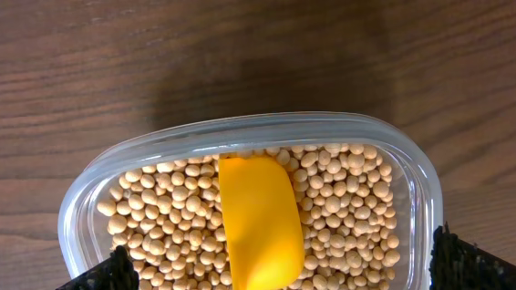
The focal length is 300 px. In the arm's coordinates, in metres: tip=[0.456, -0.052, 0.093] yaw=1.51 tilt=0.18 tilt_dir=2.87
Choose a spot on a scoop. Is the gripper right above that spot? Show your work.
Scoop: at (259, 204)
Spot straight below the gripper: (270, 221)
Gap right in the picture ≈ -0.004 m
Gap up in the picture ≈ 0.008 m
Picture right, in the arm's axes = (cos(yaw), sin(yaw)) = (cos(1.51), sin(1.51)) = (0.061, 0.998)
Picture up, in the arm's axes = (-sin(yaw), cos(yaw)) = (-0.998, 0.061)
Move = gap right × picture right + gap up × picture up = -0.004 × (0.061, 0.998) + 0.008 × (-0.998, 0.061) = (-0.008, -0.004) m
New position = tip + move = (0.456, -0.052) + (-0.008, -0.004) = (0.448, -0.056) m
Length of the move = √((-0.008)² + (-0.004)²) = 0.009 m
Lined up (within 0.02 m)? 0.009 < 0.02, so yes
